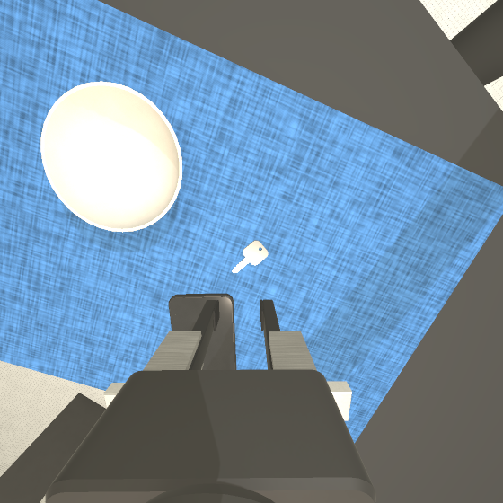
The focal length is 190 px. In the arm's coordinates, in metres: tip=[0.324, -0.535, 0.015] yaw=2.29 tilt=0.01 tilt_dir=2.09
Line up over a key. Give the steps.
Key: pixel (251, 255)
Spot straight below the gripper: (242, 282)
Error right in the image ≈ 0.012 m
Error up in the image ≈ 0.033 m
Image right, in the arm's axes = (cos(yaw), sin(yaw)) = (cos(2.29), sin(2.29)) = (-0.659, 0.752)
Image up, in the arm's axes = (-sin(yaw), cos(yaw)) = (-0.752, -0.659)
Move = error right × image right + error up × image up = 0.012 × (-0.659, 0.752) + 0.033 × (-0.752, -0.659) = (-0.033, -0.013) m
Goal = tip + move = (0.324, -0.535) + (-0.033, -0.013) = (0.291, -0.548) m
Distance to move = √((-0.033)² + (-0.013)²) = 0.035 m
Lined up already (within 0.02 m)? 0.035 ≥ 0.02, so no
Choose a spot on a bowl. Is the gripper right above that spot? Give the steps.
Bowl: pixel (111, 156)
Spot straight below the gripper: (242, 282)
Error right in the image ≈ -0.130 m
Error up in the image ≈ 0.137 m
Image right, in the arm's axes = (cos(yaw), sin(yaw)) = (cos(2.29), sin(2.29)) = (-0.659, 0.752)
Image up, in the arm's axes = (-sin(yaw), cos(yaw)) = (-0.752, -0.659)
Move = error right × image right + error up × image up = -0.130 × (-0.659, 0.752) + 0.137 × (-0.752, -0.659) = (-0.017, -0.188) m
Goal = tip + move = (0.324, -0.535) + (-0.017, -0.188) = (0.307, -0.723) m
Distance to move = √((-0.017)² + (-0.188)²) = 0.189 m
Lined up (within 0.02 m)? 0.189 ≥ 0.02, so no
